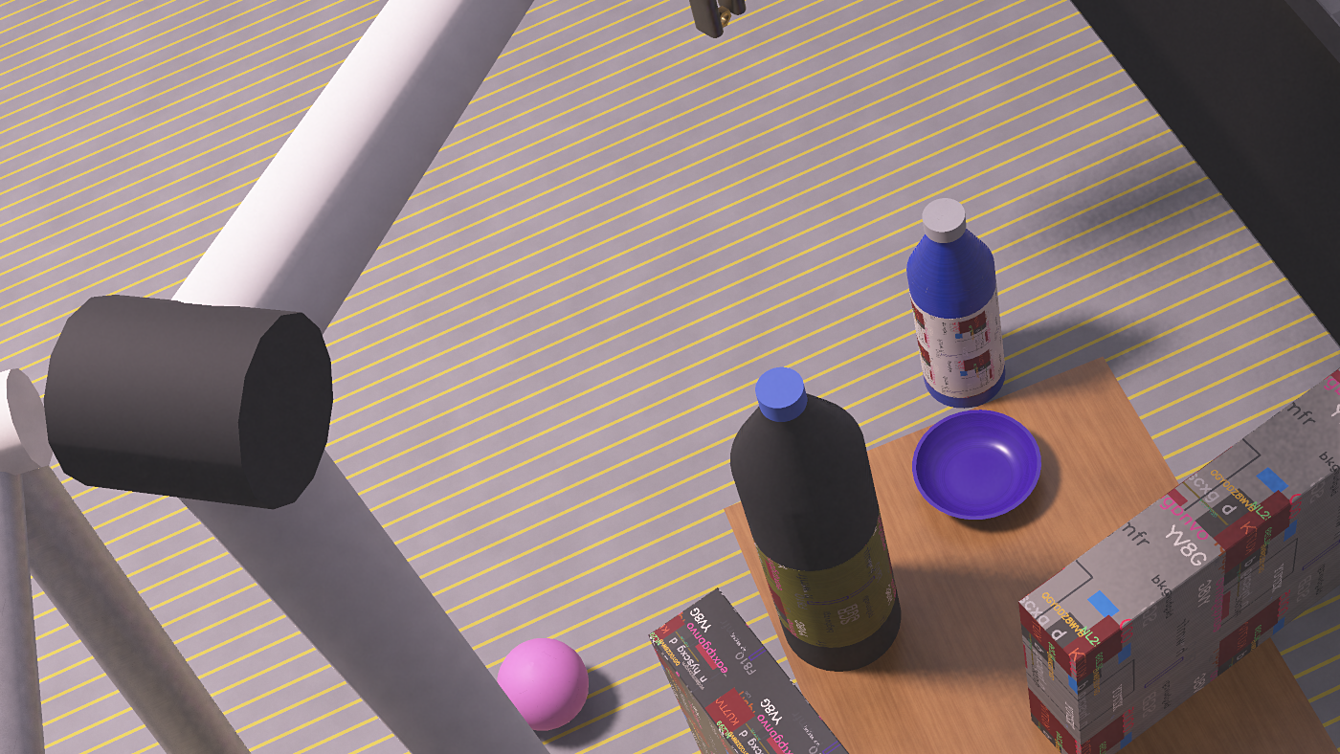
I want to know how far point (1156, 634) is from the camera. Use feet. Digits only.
4.2
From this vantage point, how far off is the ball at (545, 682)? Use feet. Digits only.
4.7
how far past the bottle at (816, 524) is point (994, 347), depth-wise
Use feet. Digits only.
0.8
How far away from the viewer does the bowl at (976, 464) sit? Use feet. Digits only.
5.0
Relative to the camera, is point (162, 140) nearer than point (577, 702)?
no
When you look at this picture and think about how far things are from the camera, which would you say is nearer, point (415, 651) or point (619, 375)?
point (415, 651)
